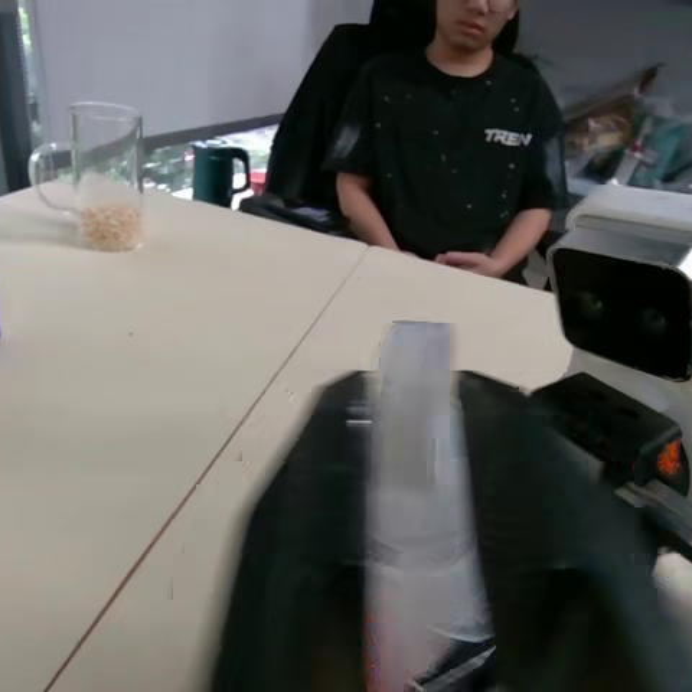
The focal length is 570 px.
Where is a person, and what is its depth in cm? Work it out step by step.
Pixel: (453, 137)
Endpoints: (348, 96), (563, 155)
Apparent span = sqrt((563 - 348)^2 + (155 - 96)^2) = 223 px
Real span ≈ 41.8 cm
Depth = focal length * real span / apparent span = 570 * 41.8 / 223 = 106.8 cm
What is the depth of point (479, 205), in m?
1.052
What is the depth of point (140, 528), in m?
0.269
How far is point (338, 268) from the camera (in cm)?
58.0
